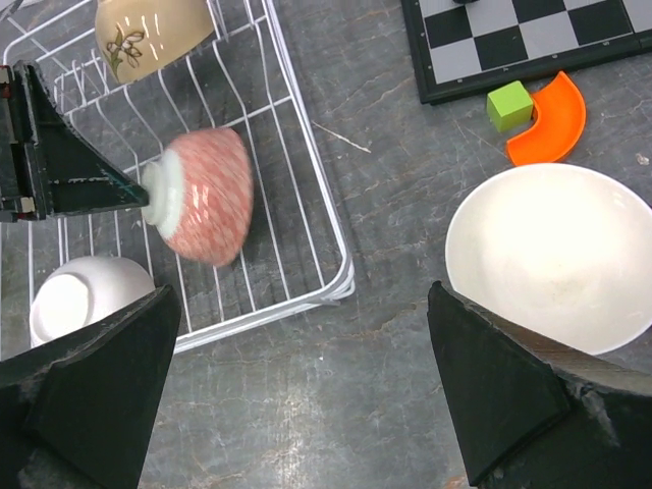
- Suppose the white bowl at pixel (x=561, y=259) gets nudged to the right in the picture; would it end up more centred?
- no
- If I pad the canvas so the rack at pixel (x=228, y=87) ends up centred, which side needs no padding, left or right?
- right
